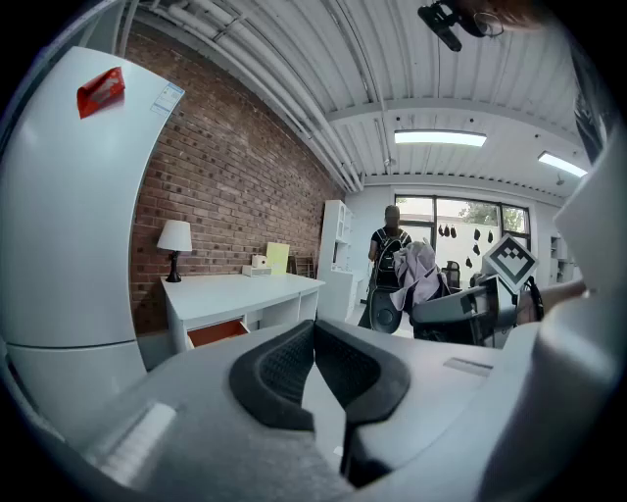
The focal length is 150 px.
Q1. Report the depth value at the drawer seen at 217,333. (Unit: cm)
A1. It's about 60.6 cm away.

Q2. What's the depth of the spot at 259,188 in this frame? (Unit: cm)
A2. 135.5 cm, roughly.

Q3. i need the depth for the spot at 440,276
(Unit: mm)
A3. Looks like 182 mm.

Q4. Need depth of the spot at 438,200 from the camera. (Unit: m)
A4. Approximately 2.832 m.

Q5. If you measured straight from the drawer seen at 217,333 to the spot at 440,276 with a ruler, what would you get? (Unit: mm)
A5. I get 881 mm.

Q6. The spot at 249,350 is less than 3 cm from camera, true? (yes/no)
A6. no

